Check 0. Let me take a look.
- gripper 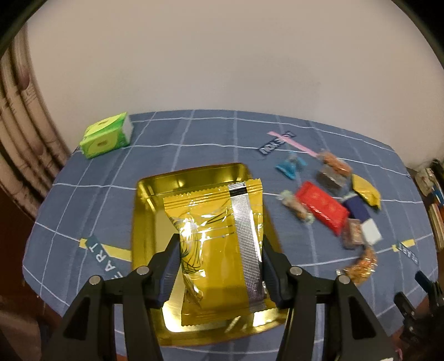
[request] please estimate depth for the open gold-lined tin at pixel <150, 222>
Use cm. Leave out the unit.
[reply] 24.3
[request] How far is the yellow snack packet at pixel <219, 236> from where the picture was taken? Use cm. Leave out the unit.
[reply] 10.2
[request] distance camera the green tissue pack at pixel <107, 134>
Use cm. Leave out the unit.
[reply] 32.9
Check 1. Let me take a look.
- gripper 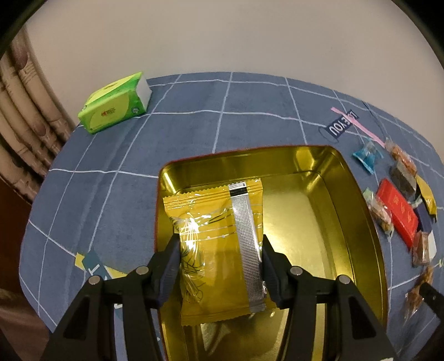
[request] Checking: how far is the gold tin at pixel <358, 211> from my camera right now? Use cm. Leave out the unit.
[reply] 11.8
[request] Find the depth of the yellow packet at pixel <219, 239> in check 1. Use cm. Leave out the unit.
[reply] 10.1
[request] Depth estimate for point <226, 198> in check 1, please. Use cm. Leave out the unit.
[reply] 11.2
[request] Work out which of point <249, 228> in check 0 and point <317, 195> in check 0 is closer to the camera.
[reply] point <249, 228> in check 0
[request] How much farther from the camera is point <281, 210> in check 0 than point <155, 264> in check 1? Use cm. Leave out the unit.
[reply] 19.2
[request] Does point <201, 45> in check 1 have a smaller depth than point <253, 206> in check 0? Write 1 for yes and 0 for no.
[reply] 0
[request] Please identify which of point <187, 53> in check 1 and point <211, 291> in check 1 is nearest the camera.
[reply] point <211, 291> in check 1
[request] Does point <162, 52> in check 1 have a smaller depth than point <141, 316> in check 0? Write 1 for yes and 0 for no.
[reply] 0
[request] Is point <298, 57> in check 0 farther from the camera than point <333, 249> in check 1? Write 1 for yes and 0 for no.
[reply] 1
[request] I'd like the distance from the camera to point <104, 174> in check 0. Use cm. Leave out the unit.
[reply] 31.8
